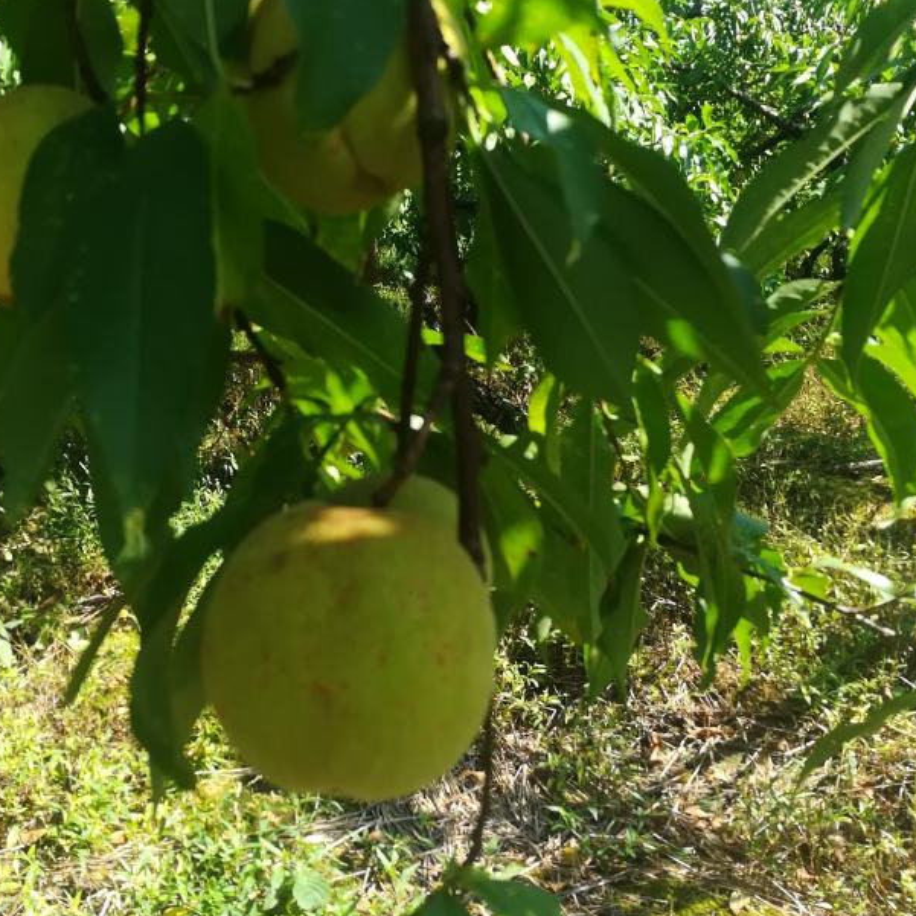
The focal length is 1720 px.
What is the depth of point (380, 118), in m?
0.428
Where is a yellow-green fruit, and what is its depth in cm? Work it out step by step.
Pixel: (348, 650)
Endpoints: (299, 506), (397, 793)
Size in pixels = sqrt((397 - 299)^2 + (793 - 506)^2) = 303 px
Real size ≈ 7.3 cm
Distance from the camera = focal length * real size / size in pixels = 1720 * 7.3 / 303 = 41.4 cm
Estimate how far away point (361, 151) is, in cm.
43.2
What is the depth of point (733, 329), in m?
0.485
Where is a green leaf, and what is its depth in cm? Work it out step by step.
Pixel: (145, 326)
Endpoints: (134, 560), (154, 131)
Size in pixels = sqrt((154 - 134)^2 + (560 - 131)^2) = 429 px
Real size ≈ 9.8 cm
Distance from the camera = focal length * real size / size in pixels = 1720 * 9.8 / 429 = 39.3 cm
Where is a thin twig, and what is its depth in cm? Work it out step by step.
Pixel: (409, 384)
Endpoints: (386, 505), (424, 252)
Size in pixels = sqrt((424 - 386)^2 + (505 - 252)^2) = 256 px
Real size ≈ 6.5 cm
Distance from the camera = focal length * real size / size in pixels = 1720 * 6.5 / 256 = 43.7 cm
